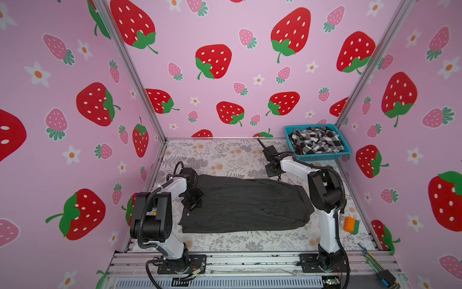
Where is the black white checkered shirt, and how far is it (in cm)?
(305, 141), 107.7 cm
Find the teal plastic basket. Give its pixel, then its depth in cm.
(305, 141), 107.7 cm
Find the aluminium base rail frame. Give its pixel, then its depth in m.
(288, 270), 0.744 m
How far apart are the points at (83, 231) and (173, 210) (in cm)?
35.8
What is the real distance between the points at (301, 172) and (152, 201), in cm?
50.1
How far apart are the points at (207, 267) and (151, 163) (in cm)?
72.7
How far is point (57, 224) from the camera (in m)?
0.543
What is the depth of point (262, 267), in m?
0.748
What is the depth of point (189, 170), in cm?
80.3
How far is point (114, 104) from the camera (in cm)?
78.3
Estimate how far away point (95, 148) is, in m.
0.680
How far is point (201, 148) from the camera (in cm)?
118.5
